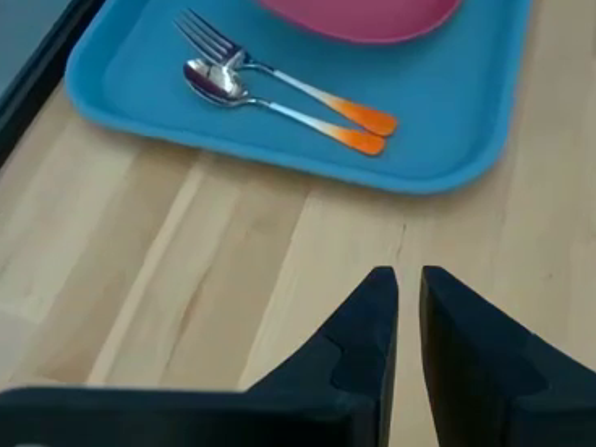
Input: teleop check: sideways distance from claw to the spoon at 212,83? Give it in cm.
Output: Should be 12.4 centimeters left.
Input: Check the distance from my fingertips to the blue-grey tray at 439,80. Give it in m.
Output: I'd put it at 0.344 meters.
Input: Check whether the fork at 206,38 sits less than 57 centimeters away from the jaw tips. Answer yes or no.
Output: Yes
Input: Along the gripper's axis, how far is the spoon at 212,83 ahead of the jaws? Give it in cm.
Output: 32.0 centimeters or so.
